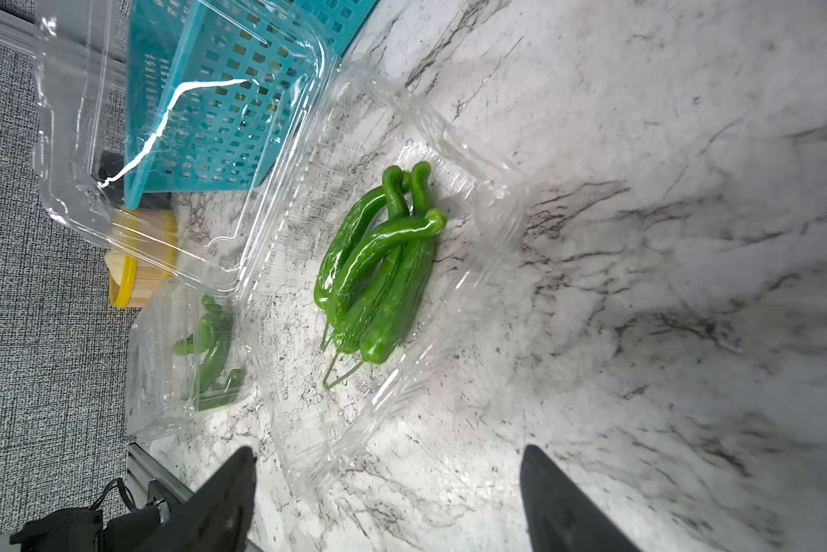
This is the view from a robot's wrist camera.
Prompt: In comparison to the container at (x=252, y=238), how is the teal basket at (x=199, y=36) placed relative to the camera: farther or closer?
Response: closer

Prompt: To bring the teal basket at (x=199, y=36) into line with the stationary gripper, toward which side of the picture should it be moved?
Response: right

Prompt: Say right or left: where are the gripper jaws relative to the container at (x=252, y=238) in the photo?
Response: right

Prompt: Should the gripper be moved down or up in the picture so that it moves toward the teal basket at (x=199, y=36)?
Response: up

